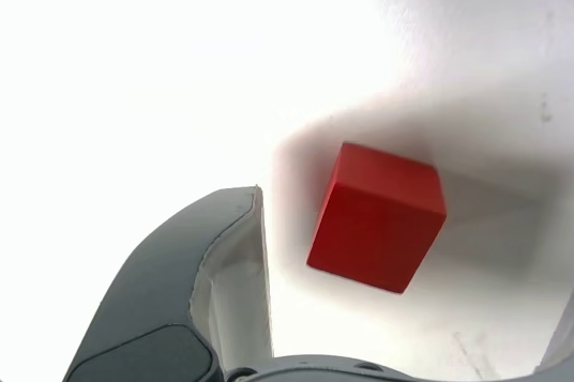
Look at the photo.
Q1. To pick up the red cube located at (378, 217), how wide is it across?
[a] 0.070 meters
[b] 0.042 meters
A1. [b]

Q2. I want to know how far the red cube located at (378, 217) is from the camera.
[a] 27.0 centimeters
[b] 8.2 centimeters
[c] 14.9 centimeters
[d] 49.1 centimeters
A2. [c]

